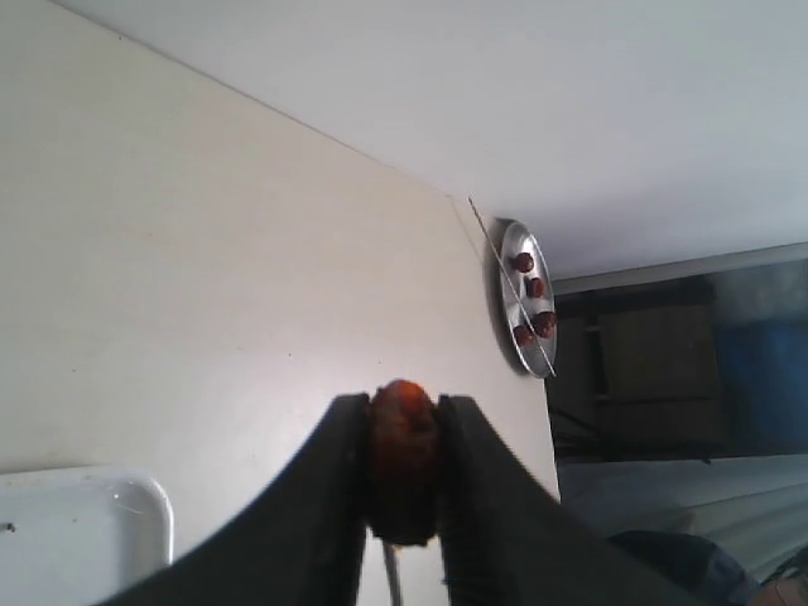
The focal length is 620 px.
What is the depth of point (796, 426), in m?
2.725
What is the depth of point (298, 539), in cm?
7.0
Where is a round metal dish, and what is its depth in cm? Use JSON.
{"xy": [518, 240], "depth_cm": 81.5}
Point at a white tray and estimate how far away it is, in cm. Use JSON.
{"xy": [91, 530], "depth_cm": 26.2}
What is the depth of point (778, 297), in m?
3.021
